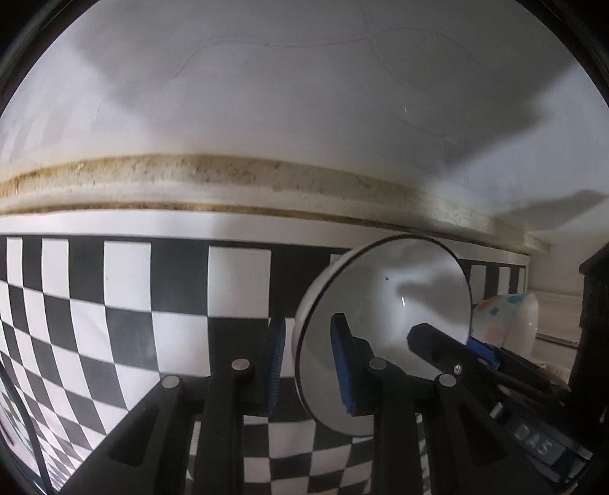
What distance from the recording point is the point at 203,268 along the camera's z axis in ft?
0.394

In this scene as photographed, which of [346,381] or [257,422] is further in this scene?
[257,422]

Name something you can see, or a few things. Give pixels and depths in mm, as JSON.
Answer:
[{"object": "white bowl", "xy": [385, 335], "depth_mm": 149}, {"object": "checkered tabletop", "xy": [114, 305], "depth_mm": 104}]

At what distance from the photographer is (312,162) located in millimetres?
112

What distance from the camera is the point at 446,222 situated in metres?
0.153

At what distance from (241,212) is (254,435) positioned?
154 millimetres

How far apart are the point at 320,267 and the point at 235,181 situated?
0.068 meters

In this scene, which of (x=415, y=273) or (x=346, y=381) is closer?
(x=346, y=381)

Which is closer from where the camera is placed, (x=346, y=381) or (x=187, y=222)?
(x=346, y=381)

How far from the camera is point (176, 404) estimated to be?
2.05 inches

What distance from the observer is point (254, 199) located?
12.3cm

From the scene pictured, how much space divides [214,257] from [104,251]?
7.2cm

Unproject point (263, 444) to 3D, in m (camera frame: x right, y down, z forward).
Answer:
(-0.031, 0.141, 0.132)

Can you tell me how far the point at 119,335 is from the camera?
0.344 feet

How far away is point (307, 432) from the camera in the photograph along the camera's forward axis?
0.141 metres

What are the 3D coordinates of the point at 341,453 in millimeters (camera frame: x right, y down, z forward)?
(33, 175, 151)

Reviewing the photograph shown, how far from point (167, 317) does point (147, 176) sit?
80 mm

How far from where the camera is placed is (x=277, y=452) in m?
0.135
